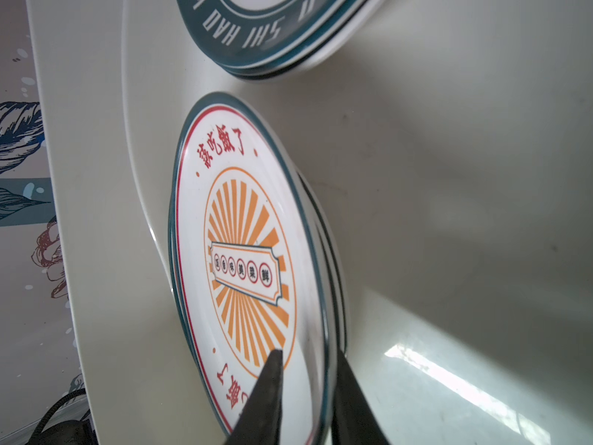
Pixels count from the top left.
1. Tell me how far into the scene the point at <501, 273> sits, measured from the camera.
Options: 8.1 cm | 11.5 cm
8.1 cm
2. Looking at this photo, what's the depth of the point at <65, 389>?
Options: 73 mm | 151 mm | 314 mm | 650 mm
650 mm
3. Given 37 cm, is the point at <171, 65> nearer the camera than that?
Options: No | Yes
Yes
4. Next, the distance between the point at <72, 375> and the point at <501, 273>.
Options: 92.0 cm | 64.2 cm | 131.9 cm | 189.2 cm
92.0 cm
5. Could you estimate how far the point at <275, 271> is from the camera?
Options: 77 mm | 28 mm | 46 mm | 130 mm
130 mm
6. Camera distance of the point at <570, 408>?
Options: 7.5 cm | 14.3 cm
7.5 cm
